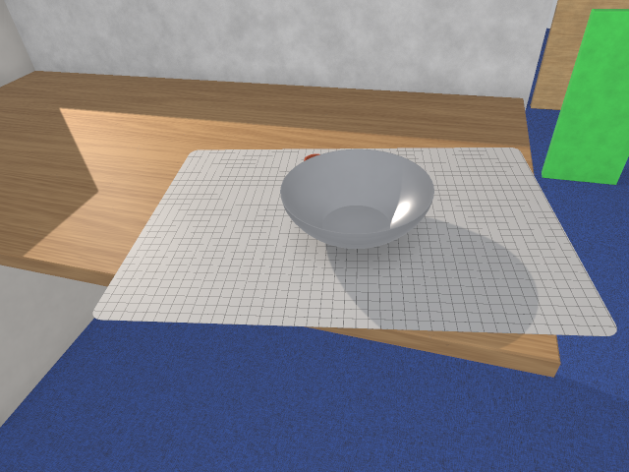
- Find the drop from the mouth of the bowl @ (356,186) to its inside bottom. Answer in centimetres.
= 6.9
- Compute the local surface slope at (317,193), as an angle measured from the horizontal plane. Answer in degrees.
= 44
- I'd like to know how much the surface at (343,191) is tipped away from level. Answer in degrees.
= 41
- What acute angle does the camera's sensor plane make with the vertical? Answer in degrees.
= 39
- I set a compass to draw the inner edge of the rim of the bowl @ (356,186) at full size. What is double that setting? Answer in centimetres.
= 21.0
